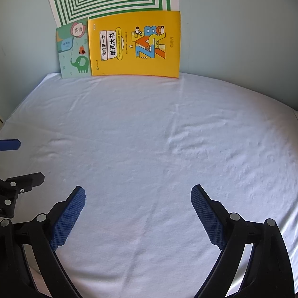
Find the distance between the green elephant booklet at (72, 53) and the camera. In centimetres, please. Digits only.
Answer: 43.9
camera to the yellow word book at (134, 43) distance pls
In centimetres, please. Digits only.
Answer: 38.8
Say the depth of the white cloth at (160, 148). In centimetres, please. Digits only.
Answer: 29.4
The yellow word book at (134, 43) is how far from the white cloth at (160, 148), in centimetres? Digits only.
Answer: 36.0
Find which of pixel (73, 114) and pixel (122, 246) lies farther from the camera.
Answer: pixel (73, 114)
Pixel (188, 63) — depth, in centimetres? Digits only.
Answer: 43.8
